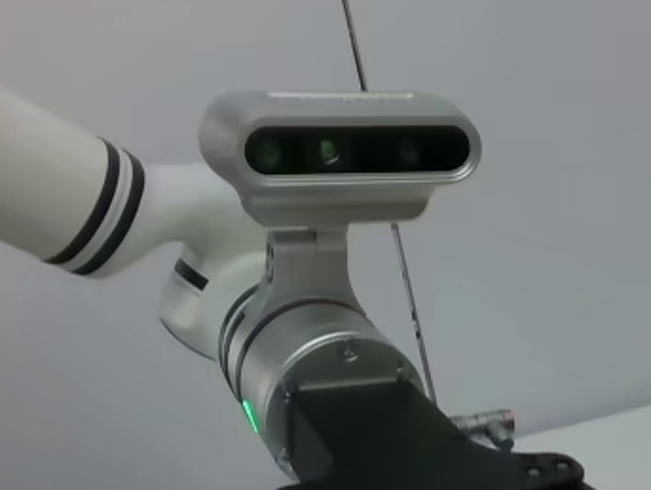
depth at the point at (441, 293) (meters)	0.807
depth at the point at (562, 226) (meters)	0.809
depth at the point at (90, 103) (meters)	0.785
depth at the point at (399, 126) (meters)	0.388
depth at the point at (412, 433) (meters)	0.353
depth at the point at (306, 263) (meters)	0.441
